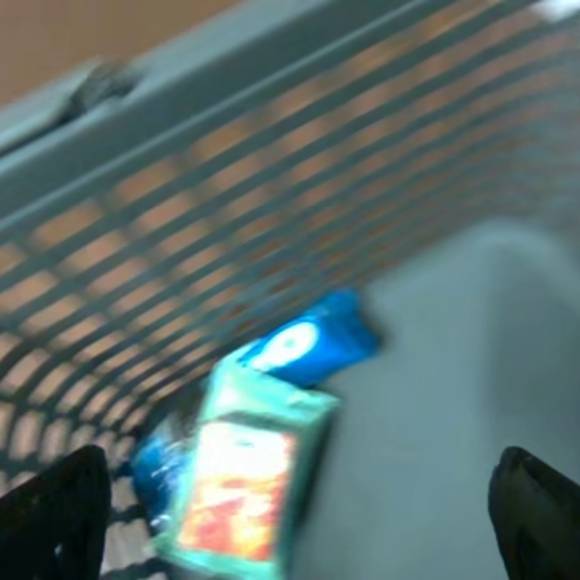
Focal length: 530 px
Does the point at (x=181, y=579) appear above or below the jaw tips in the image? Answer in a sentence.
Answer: The point at (x=181, y=579) appears below the jaw tips in the image.
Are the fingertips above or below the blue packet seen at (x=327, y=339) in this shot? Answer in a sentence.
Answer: The fingertips appear below the blue packet seen at (x=327, y=339) in the shot.
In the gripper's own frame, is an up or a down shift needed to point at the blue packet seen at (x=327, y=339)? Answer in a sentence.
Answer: Shift down.
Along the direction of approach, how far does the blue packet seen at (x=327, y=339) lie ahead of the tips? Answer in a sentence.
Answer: That'd be 23.1 cm.
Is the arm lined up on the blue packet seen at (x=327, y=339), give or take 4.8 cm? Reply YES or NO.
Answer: NO.
